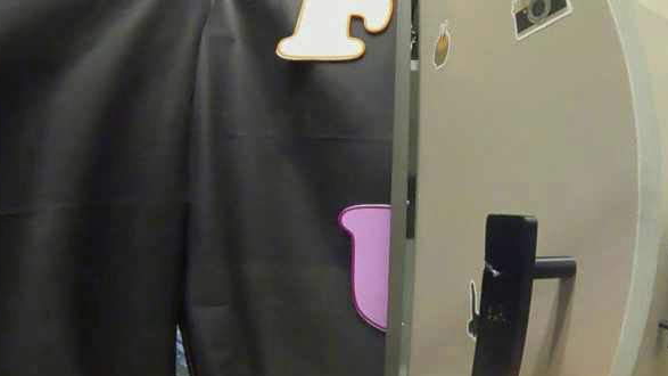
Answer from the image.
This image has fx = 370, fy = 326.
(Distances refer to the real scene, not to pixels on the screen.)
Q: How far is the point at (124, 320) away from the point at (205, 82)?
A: roughly 54.2 centimetres
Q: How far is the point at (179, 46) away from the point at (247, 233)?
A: roughly 46.6 centimetres
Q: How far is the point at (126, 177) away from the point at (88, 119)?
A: roughly 13.5 centimetres
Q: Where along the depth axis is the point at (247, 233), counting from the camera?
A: roughly 71.8 centimetres
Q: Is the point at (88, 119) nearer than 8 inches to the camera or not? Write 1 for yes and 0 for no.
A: 0
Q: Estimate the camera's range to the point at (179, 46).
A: roughly 64.7 centimetres
